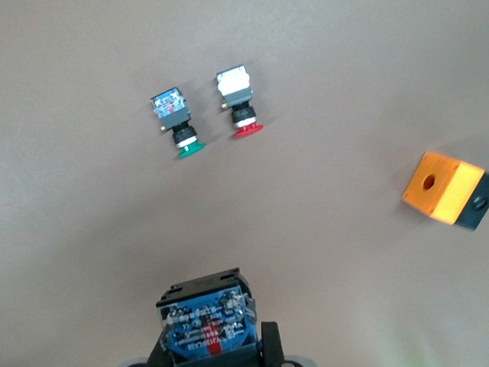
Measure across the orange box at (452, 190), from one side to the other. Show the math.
Real span ≈ 7.5 cm
Edges: (438, 220), (466, 162)
Span in pixels = √((466 − 438)² + (220 − 162)²) = 64 px
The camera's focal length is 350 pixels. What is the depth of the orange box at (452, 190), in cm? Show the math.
Depth = focal length × real span / span in pixels = 350 × 7.5 / 64 = 41.0 cm
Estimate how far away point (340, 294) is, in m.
0.54
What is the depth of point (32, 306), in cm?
51.3
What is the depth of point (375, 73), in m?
0.43
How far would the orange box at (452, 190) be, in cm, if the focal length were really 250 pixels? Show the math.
Depth = focal length × real span / span in pixels = 250 × 7.5 / 64 = 29.3 cm
